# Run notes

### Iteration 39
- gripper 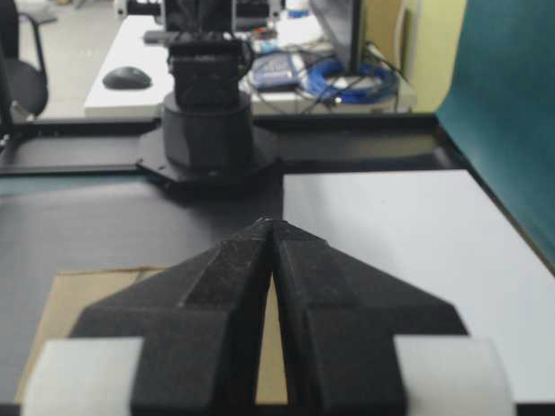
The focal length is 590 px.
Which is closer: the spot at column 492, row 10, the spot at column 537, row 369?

The spot at column 537, row 369.

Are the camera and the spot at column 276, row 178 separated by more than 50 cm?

Yes.


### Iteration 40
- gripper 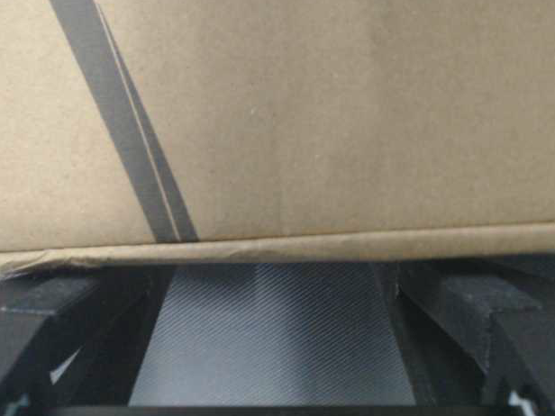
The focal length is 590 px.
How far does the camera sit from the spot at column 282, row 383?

18.4 cm.

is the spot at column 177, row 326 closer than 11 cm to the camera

No.

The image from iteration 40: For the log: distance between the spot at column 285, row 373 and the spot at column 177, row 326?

3.7 cm.

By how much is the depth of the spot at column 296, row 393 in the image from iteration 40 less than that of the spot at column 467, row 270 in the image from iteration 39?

44.4 cm.

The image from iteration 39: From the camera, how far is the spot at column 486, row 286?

60.5 cm.

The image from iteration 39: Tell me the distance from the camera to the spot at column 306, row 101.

110.1 cm.

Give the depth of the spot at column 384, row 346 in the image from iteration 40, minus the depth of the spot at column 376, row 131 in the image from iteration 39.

-79.3 cm.

